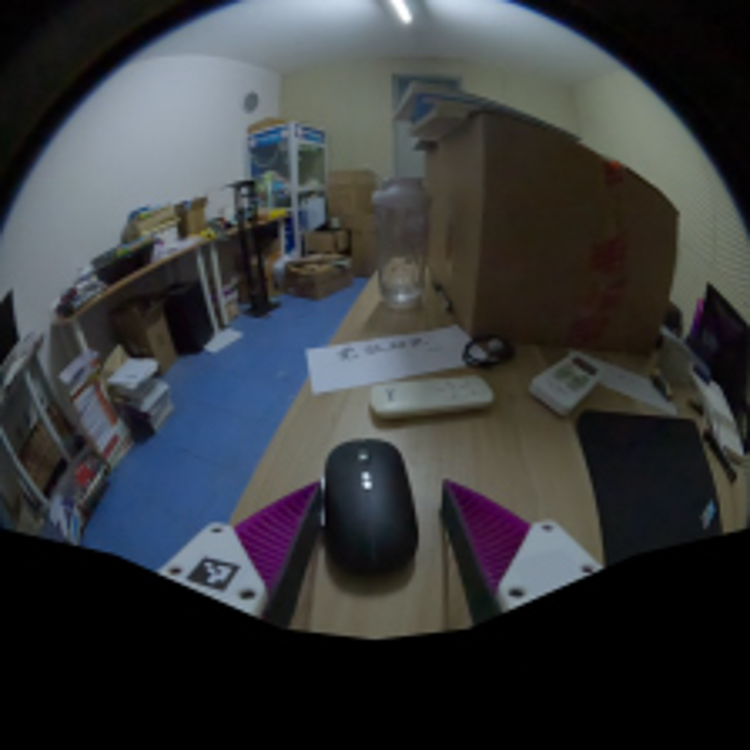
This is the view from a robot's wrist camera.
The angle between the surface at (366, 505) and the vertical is 81°.
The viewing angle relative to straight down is 54°.
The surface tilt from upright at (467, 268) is 1°.
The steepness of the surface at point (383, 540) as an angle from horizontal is 29°.
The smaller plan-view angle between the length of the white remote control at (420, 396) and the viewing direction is 84°.
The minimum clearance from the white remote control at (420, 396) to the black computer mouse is 6 centimetres.
